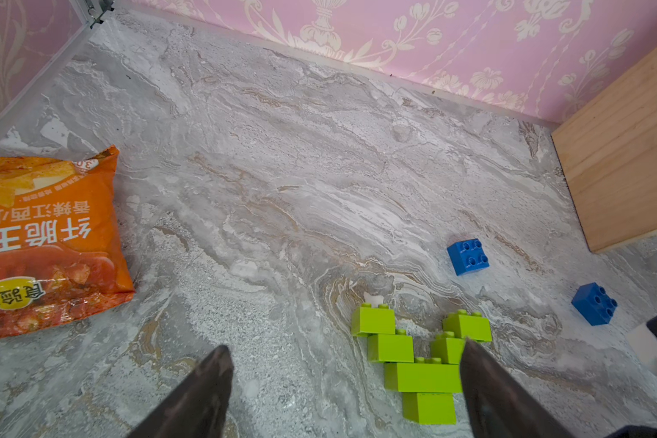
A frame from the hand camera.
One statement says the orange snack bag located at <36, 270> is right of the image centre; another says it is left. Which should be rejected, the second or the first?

The first

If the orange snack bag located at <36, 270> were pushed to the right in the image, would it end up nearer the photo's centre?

Yes

